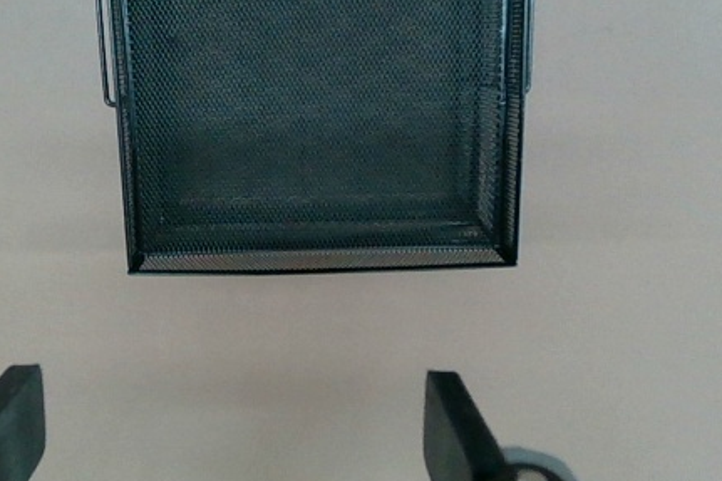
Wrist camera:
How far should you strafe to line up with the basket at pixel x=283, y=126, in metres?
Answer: 0.016 metres to the right
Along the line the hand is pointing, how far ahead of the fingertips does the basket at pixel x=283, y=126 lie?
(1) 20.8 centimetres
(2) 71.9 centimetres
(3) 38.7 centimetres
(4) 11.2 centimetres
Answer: (3) 38.7 centimetres
